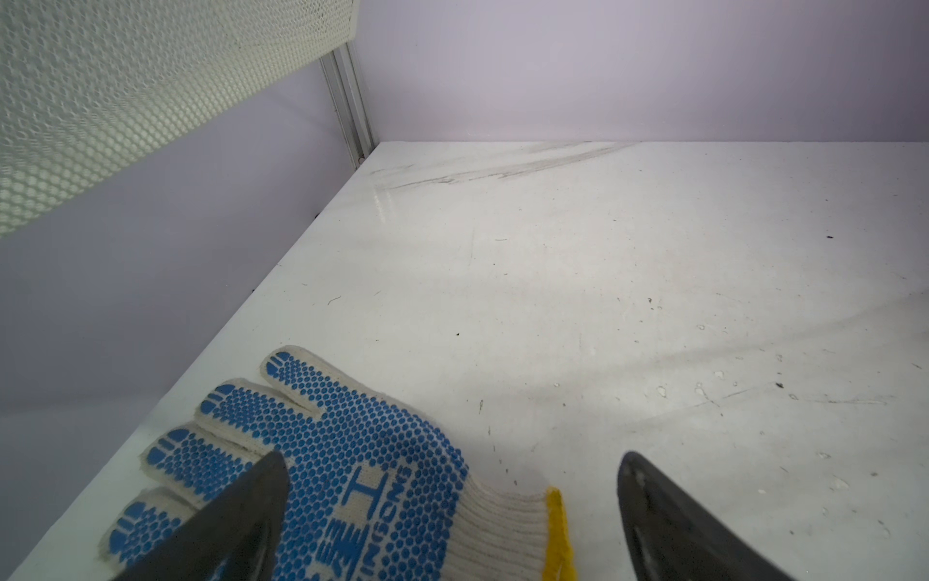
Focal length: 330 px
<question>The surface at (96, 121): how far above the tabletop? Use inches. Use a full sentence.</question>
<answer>Measured up from the tabletop, the surface at (96, 121) is at 5.9 in.</answer>
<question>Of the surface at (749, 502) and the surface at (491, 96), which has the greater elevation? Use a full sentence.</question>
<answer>The one that's higher is the surface at (491, 96).</answer>
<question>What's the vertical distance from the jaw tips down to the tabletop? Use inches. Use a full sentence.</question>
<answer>The fingertips are 2.8 in off the tabletop.</answer>
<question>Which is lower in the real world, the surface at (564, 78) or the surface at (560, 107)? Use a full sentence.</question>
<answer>The one that's lower is the surface at (560, 107).</answer>
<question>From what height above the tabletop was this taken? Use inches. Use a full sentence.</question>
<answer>The lens's height over the tabletop is 6.8 in.</answer>
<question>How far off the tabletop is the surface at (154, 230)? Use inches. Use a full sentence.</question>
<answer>The surface at (154, 230) is 2.4 in above the tabletop.</answer>
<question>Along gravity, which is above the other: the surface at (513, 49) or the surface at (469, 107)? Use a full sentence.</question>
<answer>The one that's higher is the surface at (513, 49).</answer>
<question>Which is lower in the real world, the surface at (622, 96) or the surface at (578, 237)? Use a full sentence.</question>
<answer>The one that's lower is the surface at (578, 237).</answer>
